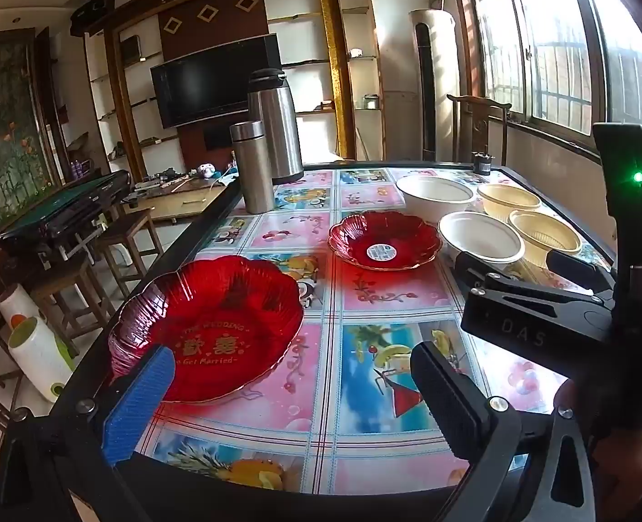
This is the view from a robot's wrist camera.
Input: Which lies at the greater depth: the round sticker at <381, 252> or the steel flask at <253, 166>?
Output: The steel flask lies farther out.
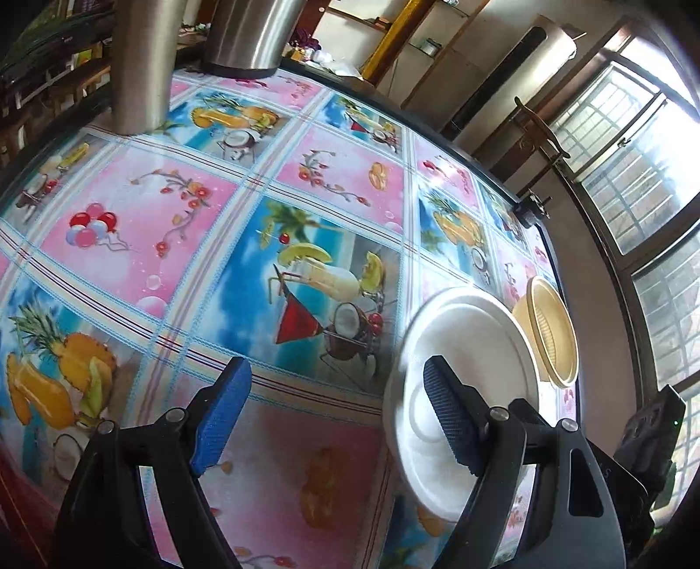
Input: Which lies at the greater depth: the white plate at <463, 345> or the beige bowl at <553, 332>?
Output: The beige bowl lies farther out.
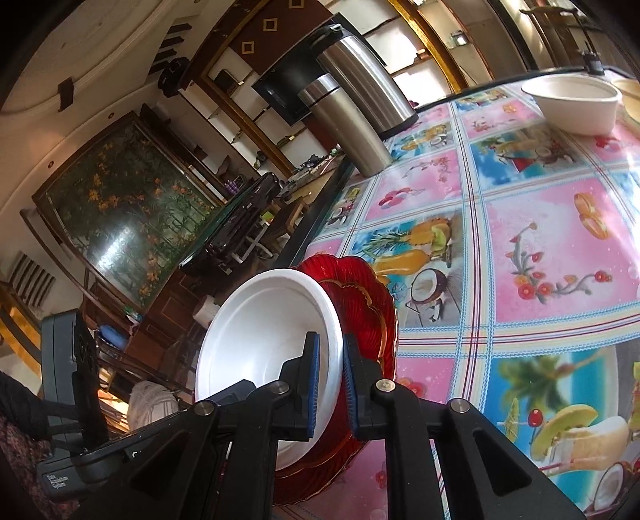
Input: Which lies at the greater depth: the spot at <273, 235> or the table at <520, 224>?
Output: The spot at <273, 235> lies farther out.
